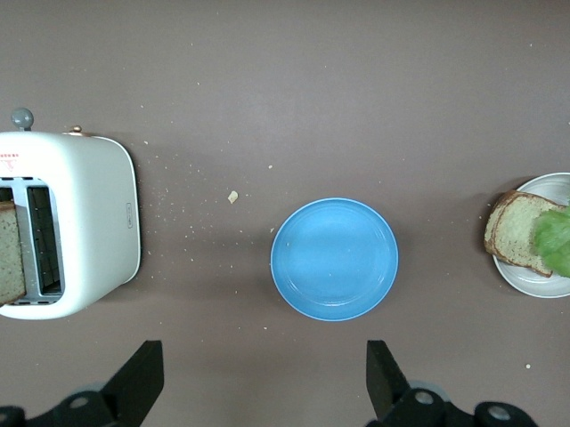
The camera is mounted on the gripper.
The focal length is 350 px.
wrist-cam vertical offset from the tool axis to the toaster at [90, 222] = 3 centimetres up
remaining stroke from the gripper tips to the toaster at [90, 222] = 25 centimetres
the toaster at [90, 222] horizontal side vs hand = left
